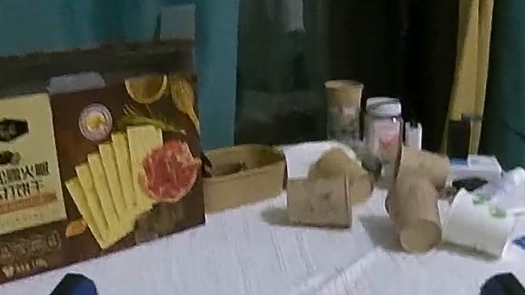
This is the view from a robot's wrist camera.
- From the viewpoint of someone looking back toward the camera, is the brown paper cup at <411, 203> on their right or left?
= left
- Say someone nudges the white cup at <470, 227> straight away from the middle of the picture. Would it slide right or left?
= right
